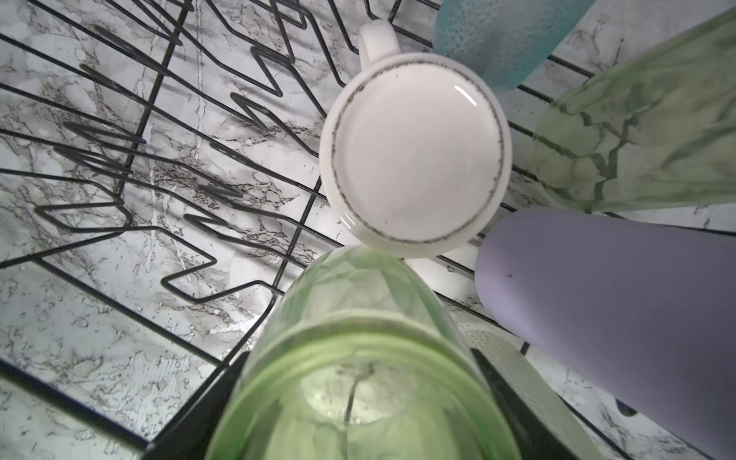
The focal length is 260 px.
**Question:** Estimate the camera's range to the point at column 478, row 309. No need to be exact.
**Answer:** 21 centimetres

**Question:** Taking depth into account, what's the distance between the point at column 418, row 128 and the point at column 659, row 239? No need to be exact.
**Answer:** 10 centimetres

**Question:** Of the point at column 181, row 236 and the point at column 418, row 128, is the latter farther from the camera?
**Answer:** nope

**Question:** From the point at column 181, row 236, how far is the point at column 285, row 223? No need to be exact.
**Answer:** 9 centimetres

**Question:** Which one is closer up, the point at column 659, row 239 or the point at column 275, row 253?
**Answer:** the point at column 659, row 239

**Question:** Let me know the depth of the point at column 285, row 223. No need to be exact.
**Answer:** 22 centimetres

**Question:** How much distance separates the camera from the point at column 595, row 437? No need to be exact.
**Answer:** 21 centimetres

**Question:** How much is the distance from the point at column 595, row 437 to the point at column 275, row 253? No need to be exact.
**Answer:** 30 centimetres

